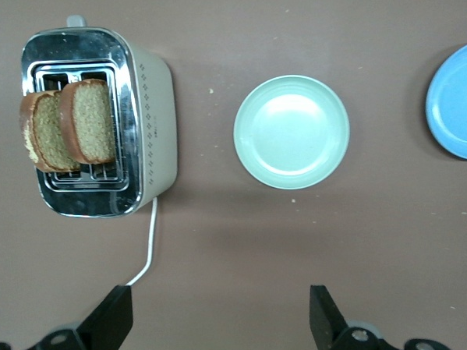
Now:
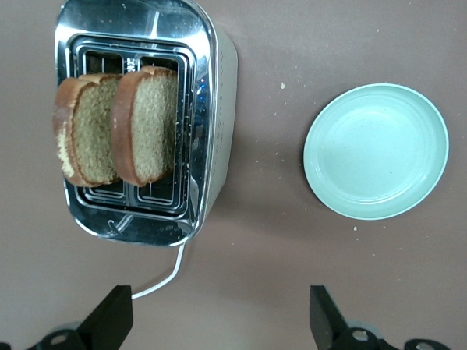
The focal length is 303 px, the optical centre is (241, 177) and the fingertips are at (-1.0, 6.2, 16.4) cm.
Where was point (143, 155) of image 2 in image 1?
[87, 140]
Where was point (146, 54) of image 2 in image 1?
[84, 71]
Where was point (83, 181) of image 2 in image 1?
[46, 165]
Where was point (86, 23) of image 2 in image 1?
[40, 56]
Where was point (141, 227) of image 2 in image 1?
[97, 201]
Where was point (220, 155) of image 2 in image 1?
[157, 143]
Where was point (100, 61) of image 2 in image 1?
[57, 83]
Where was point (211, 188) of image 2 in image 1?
[150, 167]
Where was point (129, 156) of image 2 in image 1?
[74, 138]
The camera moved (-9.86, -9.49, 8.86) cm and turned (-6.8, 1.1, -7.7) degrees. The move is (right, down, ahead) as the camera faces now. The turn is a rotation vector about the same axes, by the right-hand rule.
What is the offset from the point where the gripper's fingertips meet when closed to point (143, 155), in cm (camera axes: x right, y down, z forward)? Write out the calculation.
Same point in image 1: (87, 140)
Lens distortion: small
Without the rotation = (87, 140) rotated by (6.8, -1.1, 7.7) degrees = (85, 81)
Disparity in y = 81 − 155 = -74 px
Pixels from centre = 81 − 177 = -96 px
Depth = (focal length × move down − pixels from centre × move ahead) / disparity = (303 × (-9.49) − (-96) × 8.86) / (-74) = (-2875.47 − (-850.56)) / (-74) = -2024.91 / (-74) = 27.4 cm
Right of the camera = (x − centre x) × depth / focal length = (143 − 241) × 27.4 / 303 = -8.9 cm
Down from the camera = (y − centre y) × depth / focal length = (155 − 177) × 27.4 / 303 = -2.0 cm
From the fingertips = (right, down, depth) − fingertips = (-8.9, -2.0, 27.4) − (-1.0, 6.2, 16.4) = (-7.9, -8.2, 11.0) cm
Would the fingertips close on that exact spot? no
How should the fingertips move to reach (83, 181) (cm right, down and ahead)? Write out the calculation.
Same point in image 1: (46, 165)
Lens distortion: small
Without the rotation = (46, 165) rotated by (6.8, -1.1, 7.7) degrees = (40, 101)
Disparity in y = 101 − 181 = -80 px
Pixels from centre = 101 − 177 = -76 px
Depth = (focal length × move down − pixels from centre × move ahead) / disparity = (303 × (-9.49) − (-76) × 8.86) / (-80) = (-2875.47 − (-673.36)) / (-80) = -2202.11 / (-80) = 27.5 cm
Right of the camera = (x − centre x) × depth / focal length = (83 − 241) × 27.5 / 303 = -14.3 cm
Down from the camera = (y − centre y) × depth / focal length = (181 − 177) × 27.5 / 303 = 0.4 cm
From the fingertips = (right, down, depth) − fingertips = (-14.3, 0.4, 27.5) − (-1.0, 6.2, 16.4) = (-13.3, -5.8, 11.1) cm
Would the fingertips close on that exact spot? no
